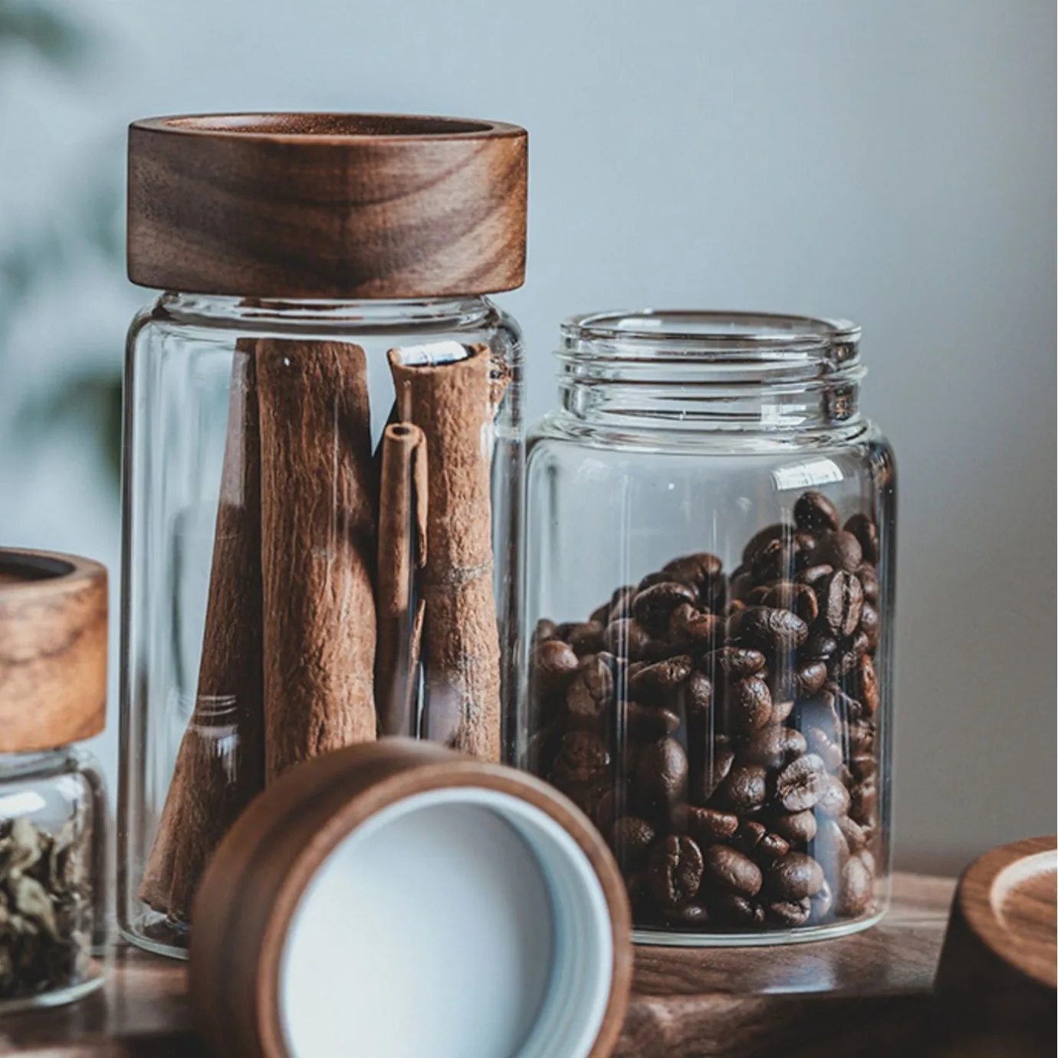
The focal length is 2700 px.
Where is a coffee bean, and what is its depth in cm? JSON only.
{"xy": [773, 747], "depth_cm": 44.8}
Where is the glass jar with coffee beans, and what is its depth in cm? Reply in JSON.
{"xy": [716, 620], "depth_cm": 45.1}
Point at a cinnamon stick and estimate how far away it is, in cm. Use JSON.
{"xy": [220, 675], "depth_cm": 44.0}
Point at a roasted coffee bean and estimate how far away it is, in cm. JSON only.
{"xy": [674, 871], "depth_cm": 44.9}
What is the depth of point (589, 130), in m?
0.571
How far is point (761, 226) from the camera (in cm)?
57.6
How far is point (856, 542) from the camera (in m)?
0.458
